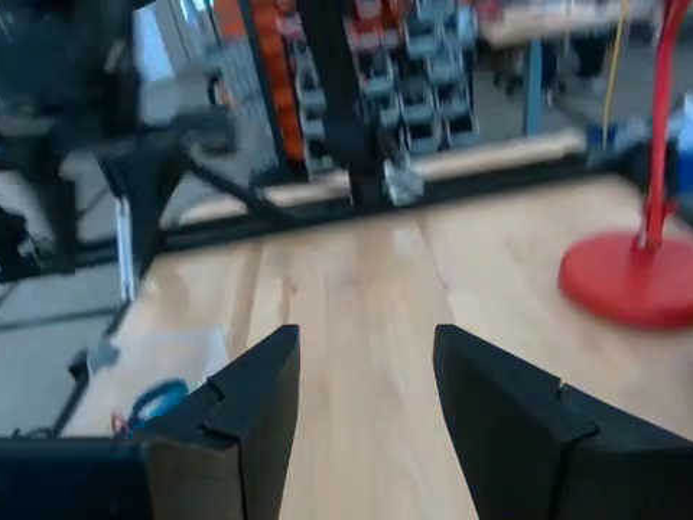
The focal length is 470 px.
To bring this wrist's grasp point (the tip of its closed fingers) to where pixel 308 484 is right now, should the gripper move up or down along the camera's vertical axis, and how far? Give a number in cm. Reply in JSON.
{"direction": "down", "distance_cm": 16.4}

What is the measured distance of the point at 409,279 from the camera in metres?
0.583

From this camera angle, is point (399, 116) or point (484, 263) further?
point (399, 116)

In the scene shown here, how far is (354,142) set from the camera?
2.148ft

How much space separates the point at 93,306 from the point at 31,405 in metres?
0.567

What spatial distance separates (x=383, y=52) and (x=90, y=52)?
6.961ft

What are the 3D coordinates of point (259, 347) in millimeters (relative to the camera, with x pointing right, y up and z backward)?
(-17, -17, -89)

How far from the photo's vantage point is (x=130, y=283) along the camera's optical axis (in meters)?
0.655

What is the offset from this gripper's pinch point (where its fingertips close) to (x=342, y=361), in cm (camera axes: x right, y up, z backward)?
(-0.9, -8.6, -37.3)

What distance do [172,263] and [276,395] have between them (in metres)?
0.694

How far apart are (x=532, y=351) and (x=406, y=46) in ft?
6.498

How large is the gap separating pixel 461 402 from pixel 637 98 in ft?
11.890

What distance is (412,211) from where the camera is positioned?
0.726m

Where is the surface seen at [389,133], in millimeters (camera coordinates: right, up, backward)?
(62, 187, -695)

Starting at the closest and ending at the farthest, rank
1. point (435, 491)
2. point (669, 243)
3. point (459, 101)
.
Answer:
point (435, 491) < point (669, 243) < point (459, 101)

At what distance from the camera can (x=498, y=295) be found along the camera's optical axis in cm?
53.1

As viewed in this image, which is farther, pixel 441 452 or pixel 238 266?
pixel 238 266

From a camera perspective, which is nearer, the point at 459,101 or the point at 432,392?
the point at 432,392

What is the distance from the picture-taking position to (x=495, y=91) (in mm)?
3563

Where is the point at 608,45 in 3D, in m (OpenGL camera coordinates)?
(1.895, 1.555, -3.469)

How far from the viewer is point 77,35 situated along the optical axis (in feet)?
0.875

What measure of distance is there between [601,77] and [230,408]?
4105 millimetres

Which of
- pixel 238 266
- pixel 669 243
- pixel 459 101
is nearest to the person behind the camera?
pixel 669 243

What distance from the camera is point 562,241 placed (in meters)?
0.597

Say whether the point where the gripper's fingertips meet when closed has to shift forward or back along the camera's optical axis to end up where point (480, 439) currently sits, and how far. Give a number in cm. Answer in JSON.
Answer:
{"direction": "back", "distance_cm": 2.6}

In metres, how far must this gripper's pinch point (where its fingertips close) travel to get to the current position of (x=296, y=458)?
0.329

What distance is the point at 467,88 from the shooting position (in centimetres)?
223.3
